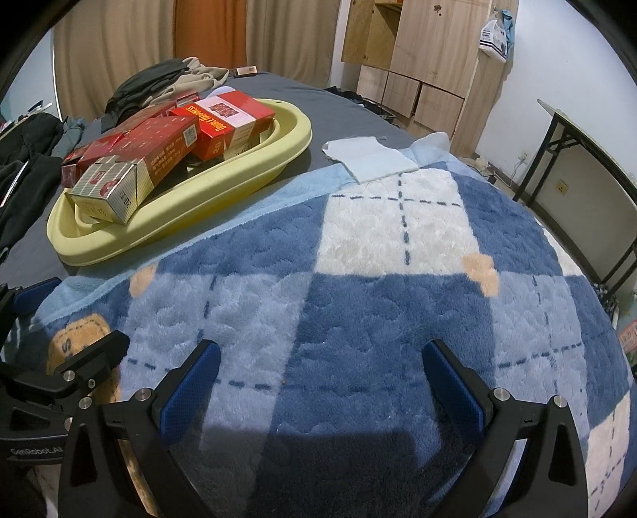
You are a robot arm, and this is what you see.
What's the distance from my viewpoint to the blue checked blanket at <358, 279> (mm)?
Its depth is about 138 mm.

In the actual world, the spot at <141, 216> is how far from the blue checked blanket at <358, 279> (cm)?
Somewhere around 14.9 cm.

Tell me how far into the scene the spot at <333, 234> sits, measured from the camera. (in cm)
Maybe 15.8 cm.

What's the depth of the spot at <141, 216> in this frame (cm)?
13.5 cm.

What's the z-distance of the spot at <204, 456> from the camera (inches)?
Close to 3.1 in.

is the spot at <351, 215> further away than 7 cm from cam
Yes.

